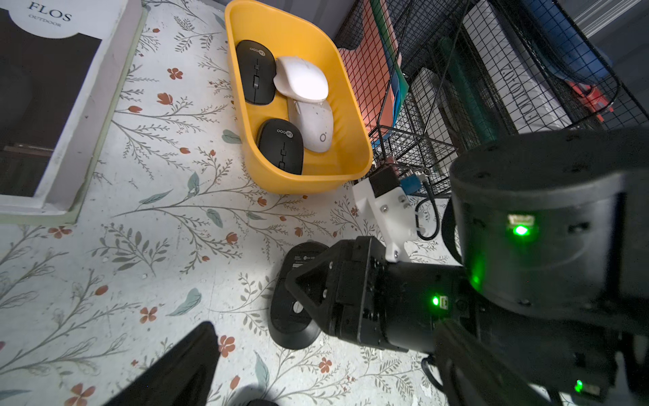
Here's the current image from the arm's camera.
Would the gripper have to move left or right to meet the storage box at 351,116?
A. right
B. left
A.
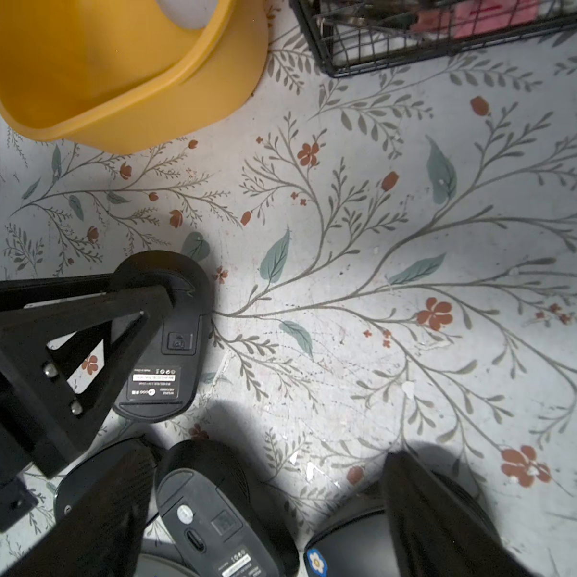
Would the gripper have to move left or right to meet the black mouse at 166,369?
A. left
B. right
A.
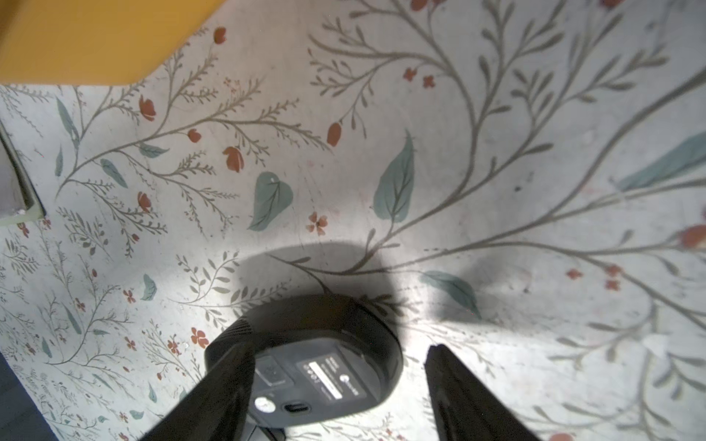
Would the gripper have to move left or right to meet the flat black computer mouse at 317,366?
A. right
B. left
B.
